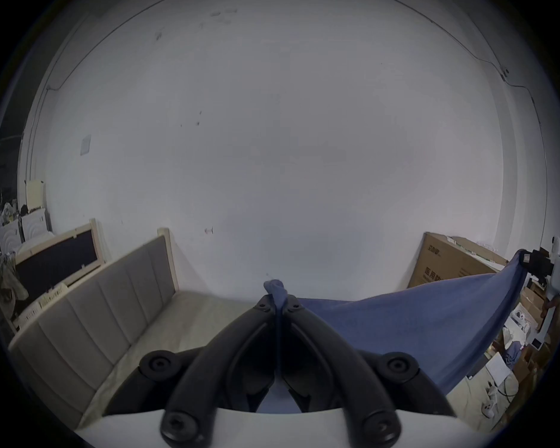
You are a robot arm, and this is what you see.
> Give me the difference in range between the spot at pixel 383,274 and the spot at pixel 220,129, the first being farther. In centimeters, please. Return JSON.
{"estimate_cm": 17.3}
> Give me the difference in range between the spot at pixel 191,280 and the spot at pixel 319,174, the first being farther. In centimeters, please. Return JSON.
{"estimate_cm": 16.6}
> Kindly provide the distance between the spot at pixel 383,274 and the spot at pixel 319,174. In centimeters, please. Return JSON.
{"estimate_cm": 70.9}
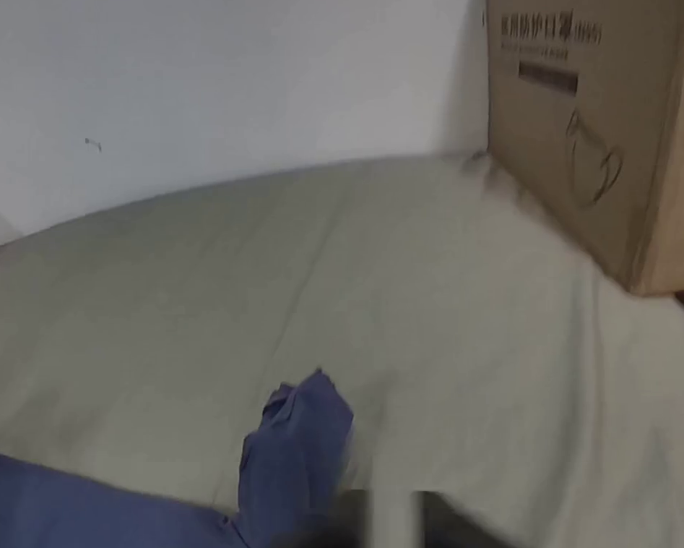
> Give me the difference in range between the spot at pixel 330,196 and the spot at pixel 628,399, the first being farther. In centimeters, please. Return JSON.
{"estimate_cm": 44.7}
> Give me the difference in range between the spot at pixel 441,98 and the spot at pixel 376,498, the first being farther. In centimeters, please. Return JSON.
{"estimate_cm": 61.4}
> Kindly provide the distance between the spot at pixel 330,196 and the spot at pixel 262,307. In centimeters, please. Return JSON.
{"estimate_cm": 32.3}
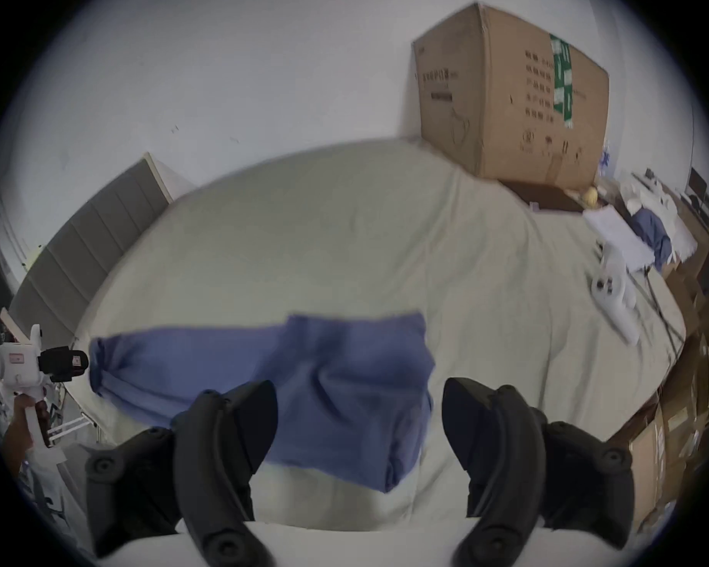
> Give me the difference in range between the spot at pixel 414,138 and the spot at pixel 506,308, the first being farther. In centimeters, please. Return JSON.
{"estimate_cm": 61.2}
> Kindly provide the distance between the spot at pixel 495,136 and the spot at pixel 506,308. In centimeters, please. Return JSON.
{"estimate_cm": 46.4}
